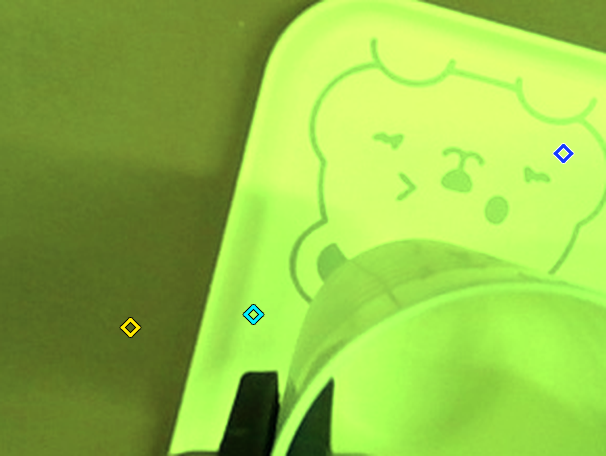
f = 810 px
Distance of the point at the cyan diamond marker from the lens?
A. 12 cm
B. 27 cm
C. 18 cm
B

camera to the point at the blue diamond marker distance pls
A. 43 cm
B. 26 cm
B

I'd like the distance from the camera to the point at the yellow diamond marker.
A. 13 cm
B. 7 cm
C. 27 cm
C

